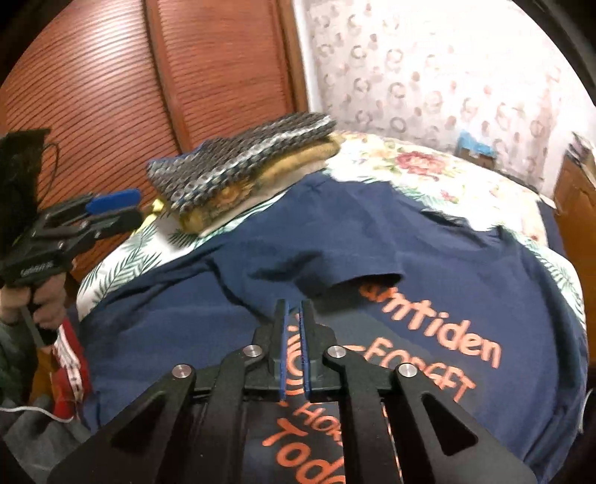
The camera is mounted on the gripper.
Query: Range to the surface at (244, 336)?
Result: roughly 18.0 centimeters
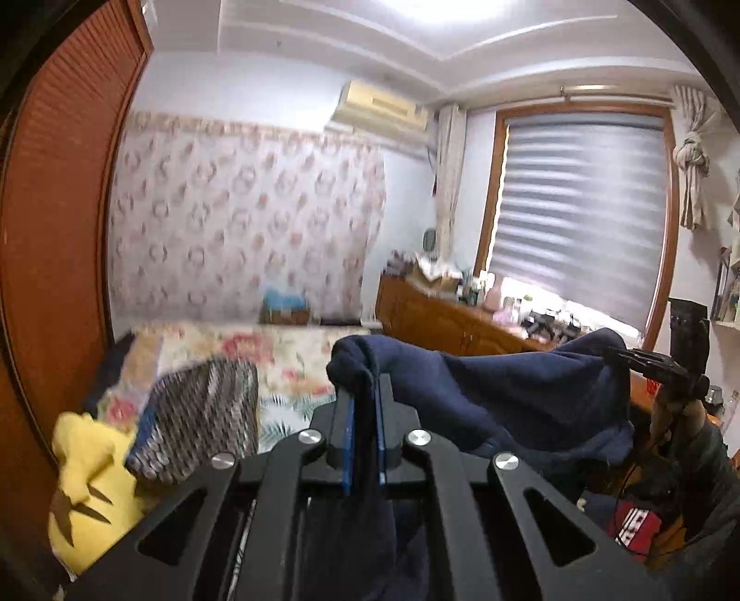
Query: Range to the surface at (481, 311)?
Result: roughly 180.3 centimeters
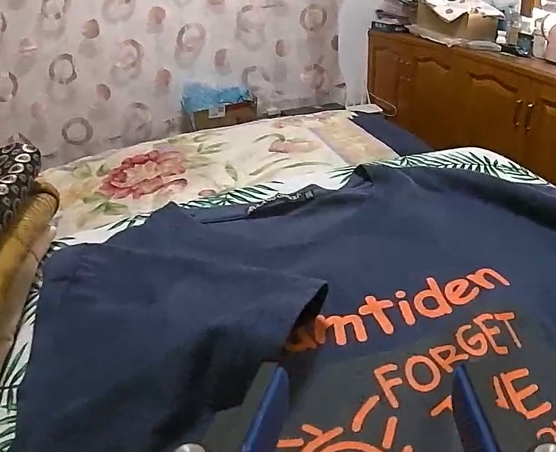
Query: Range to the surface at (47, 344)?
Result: roughly 23.4 centimeters
